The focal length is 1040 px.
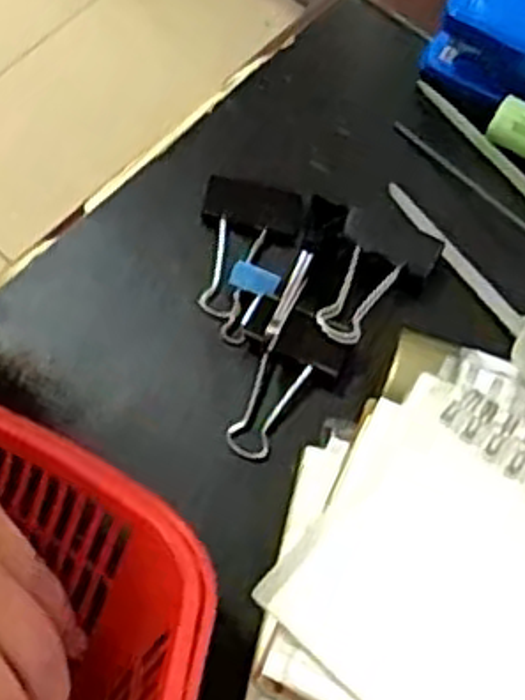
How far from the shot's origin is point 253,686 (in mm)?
363

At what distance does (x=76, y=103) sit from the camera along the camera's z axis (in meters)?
1.402

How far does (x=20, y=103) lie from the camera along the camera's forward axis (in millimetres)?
1429

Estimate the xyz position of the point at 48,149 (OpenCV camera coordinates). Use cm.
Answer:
(-29.8, -27.9, 140.3)

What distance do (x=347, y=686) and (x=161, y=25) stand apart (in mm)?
1172

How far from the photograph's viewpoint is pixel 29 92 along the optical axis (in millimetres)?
1429

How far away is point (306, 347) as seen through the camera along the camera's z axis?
42.0 cm

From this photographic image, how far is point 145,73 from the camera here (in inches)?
54.07

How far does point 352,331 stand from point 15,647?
18.0 cm

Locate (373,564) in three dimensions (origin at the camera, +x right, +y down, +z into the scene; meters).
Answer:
(0.034, 0.067, 0.345)

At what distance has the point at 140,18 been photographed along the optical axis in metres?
1.378

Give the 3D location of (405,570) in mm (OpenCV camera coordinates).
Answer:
(44, 68, 345)

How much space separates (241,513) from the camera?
1.350ft

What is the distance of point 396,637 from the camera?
13.22 inches
